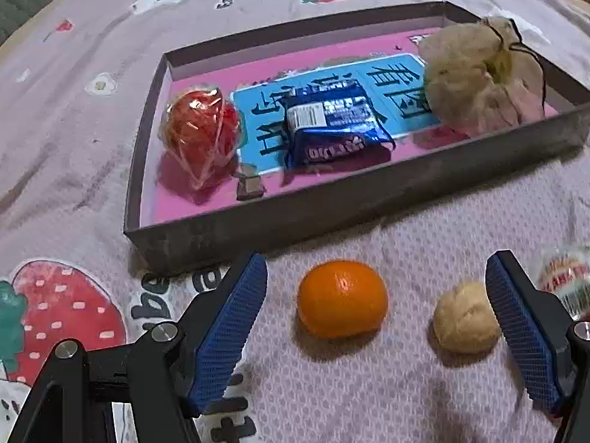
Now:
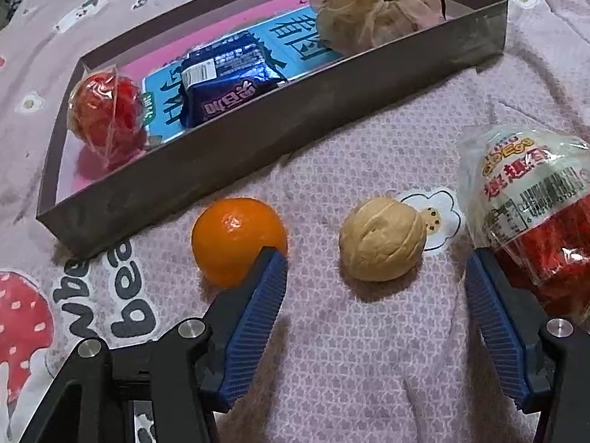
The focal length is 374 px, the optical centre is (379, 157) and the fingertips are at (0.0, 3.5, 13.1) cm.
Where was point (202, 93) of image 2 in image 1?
[309, 138]
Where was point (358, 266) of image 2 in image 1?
[451, 341]
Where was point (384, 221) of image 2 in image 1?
[482, 307]
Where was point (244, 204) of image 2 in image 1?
[355, 269]
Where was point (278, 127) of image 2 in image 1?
[385, 193]
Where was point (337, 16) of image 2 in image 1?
[449, 90]
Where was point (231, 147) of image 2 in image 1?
[336, 204]
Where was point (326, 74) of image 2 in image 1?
[438, 154]
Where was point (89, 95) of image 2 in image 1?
[190, 114]
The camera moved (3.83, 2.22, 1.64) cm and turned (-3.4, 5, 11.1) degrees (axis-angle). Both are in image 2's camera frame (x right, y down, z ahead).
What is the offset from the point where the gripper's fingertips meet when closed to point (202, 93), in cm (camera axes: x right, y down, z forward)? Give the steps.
Match in image 1: (309, 138)
Lens distortion: too large to triangulate
Depth ≈ 19.0 cm
Right of the camera ≈ -9.9 cm
Down from the camera ≈ -3.6 cm
From the fingertips = (right, down, depth) − fingertips = (-9.9, -3.6, 19.0) − (0.0, 3.5, 13.1) = (-9.9, -7.1, 5.9) cm
Between the fingers? no
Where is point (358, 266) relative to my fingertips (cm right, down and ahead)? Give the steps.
Match in image 1: (451, 341)
Lens distortion: too large to triangulate
Depth ≈ 13.1 cm
Right of the camera = (x − centre x) × depth / focal length = (358 − 379) × 13.1 / 374 = -0.7 cm
Down from the camera = (y − centre y) × depth / focal length = (266 − 157) × 13.1 / 374 = 3.8 cm
From the fingertips = (right, down, depth) − fingertips = (-0.7, 3.8, 13.1) − (0.0, 3.5, 13.1) = (-0.7, 0.3, 0.0) cm
Between the fingers? yes
